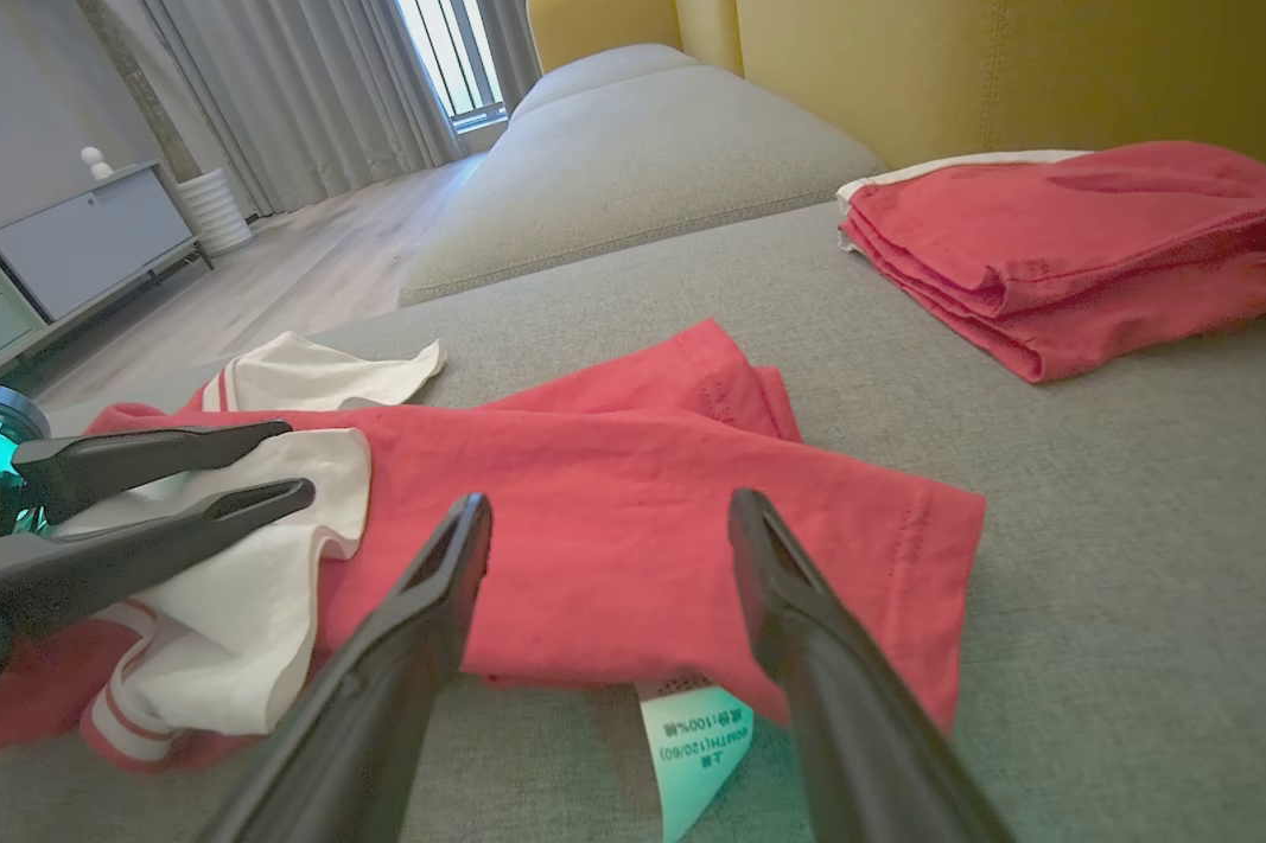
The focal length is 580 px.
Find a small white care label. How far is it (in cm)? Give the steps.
Position in the image: (698, 720)
Opposite edges: (652, 763), (748, 747)
Span in pixels = sqrt((748 - 652)^2 + (763 - 747)^2) = 97 px
Physical span ≈ 2.3 cm
Depth = focal length * physical span / span in pixels = 580 * 2.3 / 97 = 13.8 cm
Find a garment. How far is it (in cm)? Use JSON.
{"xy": [1088, 257], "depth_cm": 20.5}
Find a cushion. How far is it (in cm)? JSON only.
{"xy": [1162, 684], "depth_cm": 13.2}
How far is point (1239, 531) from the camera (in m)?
0.151
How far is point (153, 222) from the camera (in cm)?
246.3
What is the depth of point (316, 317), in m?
1.789
